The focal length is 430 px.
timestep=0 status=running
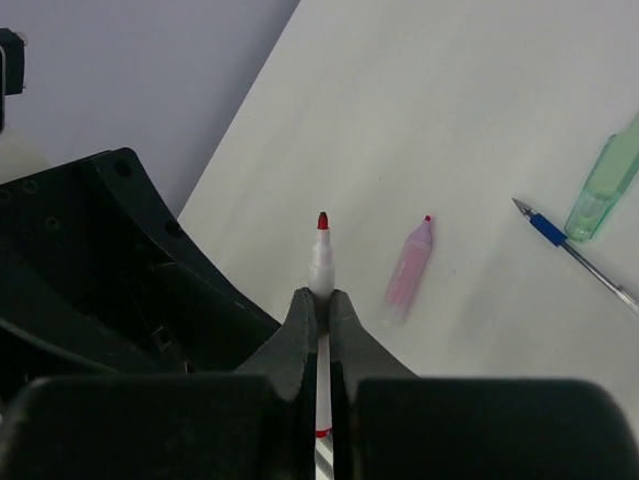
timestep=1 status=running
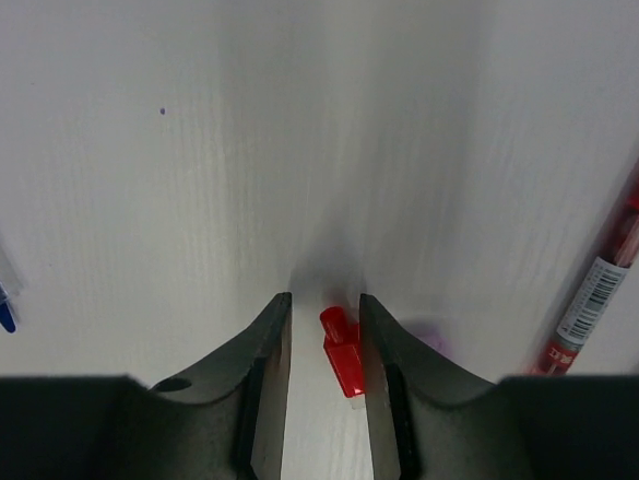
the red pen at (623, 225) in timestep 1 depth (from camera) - 127 mm.
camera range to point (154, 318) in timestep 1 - 164 mm.
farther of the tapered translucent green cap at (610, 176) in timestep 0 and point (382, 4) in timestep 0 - Point (382, 4) in timestep 0.
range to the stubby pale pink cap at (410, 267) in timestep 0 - 376 mm.
